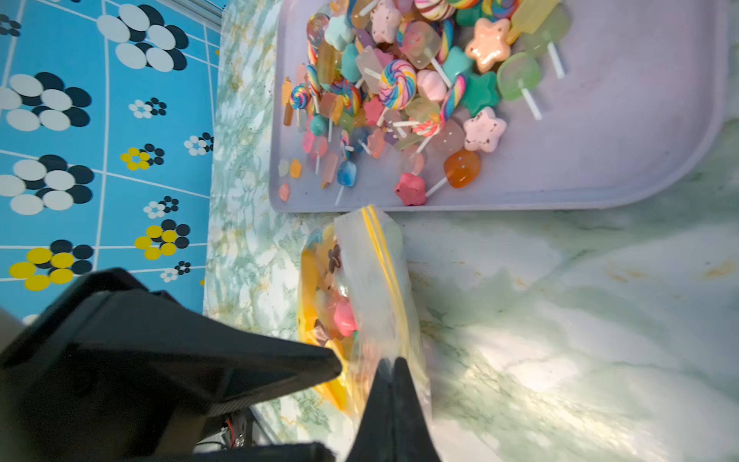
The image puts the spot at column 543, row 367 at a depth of 5.3 in.
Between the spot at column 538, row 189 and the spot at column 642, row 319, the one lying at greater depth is the spot at column 538, row 189.
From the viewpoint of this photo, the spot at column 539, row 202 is 5.3 in away.
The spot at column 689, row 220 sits 4.1 in from the camera.
